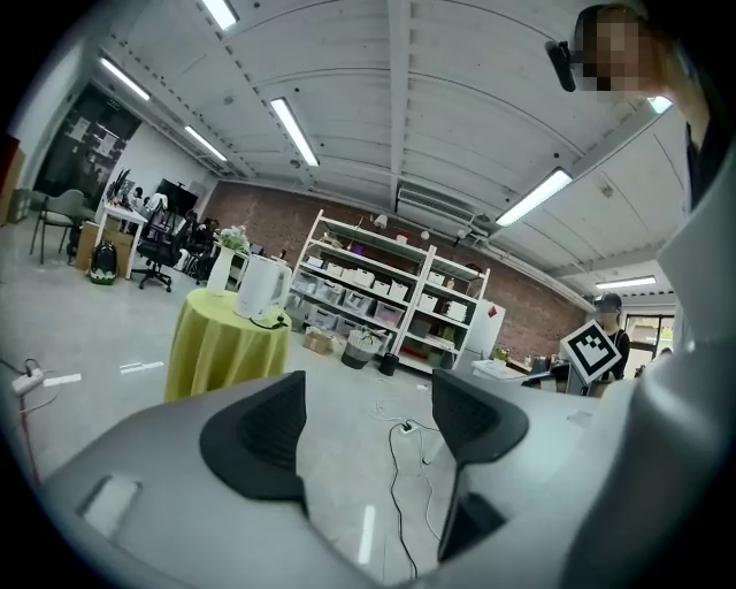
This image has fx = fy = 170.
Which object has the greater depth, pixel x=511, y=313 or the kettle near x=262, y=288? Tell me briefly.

Of pixel x=511, y=313 and the kettle near x=262, y=288, the more distant from the viewpoint is pixel x=511, y=313.

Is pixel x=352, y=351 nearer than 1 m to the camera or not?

Nope

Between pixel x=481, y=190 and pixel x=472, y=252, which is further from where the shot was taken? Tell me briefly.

From the camera's viewpoint, the farther of pixel x=472, y=252 and pixel x=481, y=190 is pixel x=472, y=252.

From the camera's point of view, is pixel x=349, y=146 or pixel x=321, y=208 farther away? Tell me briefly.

Depth comparison of pixel x=321, y=208 and pixel x=349, y=146: the farther is pixel x=321, y=208.

